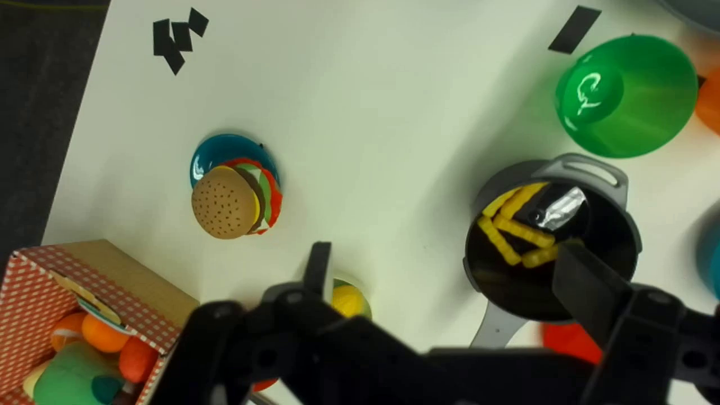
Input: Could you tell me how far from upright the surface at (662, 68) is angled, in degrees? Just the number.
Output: 11
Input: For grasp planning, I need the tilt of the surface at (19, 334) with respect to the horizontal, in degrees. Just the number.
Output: 74
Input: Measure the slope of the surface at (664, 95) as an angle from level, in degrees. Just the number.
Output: 79
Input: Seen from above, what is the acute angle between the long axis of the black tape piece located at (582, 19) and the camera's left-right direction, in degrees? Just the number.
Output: 60
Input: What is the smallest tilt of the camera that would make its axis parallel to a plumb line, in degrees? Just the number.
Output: 22
